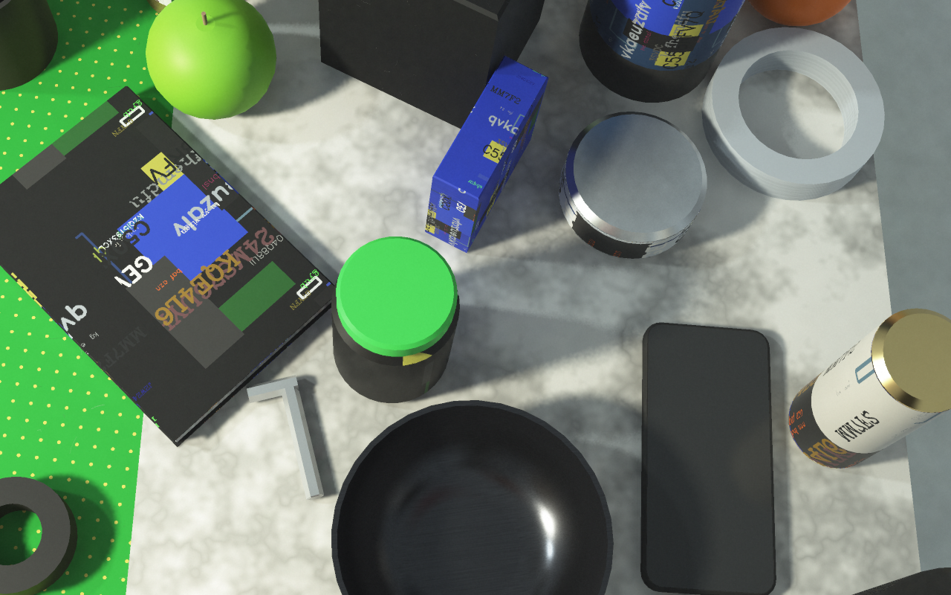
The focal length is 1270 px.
(1) Of the jar @ column 394, row 319 and the can @ column 631, row 184, which lies nearer to the camera?
A) the can
B) the jar
Solution: B
(2) How far does the camera sit from the phone @ column 706, row 461?
A) 0.719 metres
B) 1.208 metres
Solution: A
(3) Estimate the real-world distance between the jar @ column 394, row 319 and the phone @ column 706, row 461.
A) 0.124 metres
B) 0.208 metres
Solution: B
(4) How much distance separates the camera from the hex key @ column 296, row 428?
A) 0.704 metres
B) 1.432 metres
C) 0.170 metres
D) 0.346 metres
Solution: A
(5) Tell me the distance from the camera to point column 559, row 161.
A) 1.328 metres
B) 0.785 metres
Solution: B
(6) How far from the camera would you say point column 484, row 182 is?
A) 1.490 metres
B) 3.224 metres
C) 0.319 metres
D) 0.689 metres
Solution: D
